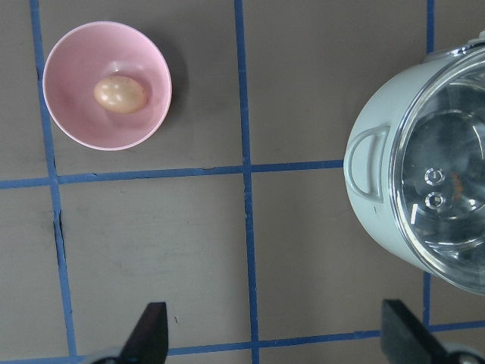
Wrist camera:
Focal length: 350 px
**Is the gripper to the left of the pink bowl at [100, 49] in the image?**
no

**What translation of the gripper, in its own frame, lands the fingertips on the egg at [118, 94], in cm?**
left 15.8; up 13.4; forward 26.1

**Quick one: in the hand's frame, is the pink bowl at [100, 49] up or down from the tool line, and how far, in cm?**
up 18.2

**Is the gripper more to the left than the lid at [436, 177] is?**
yes

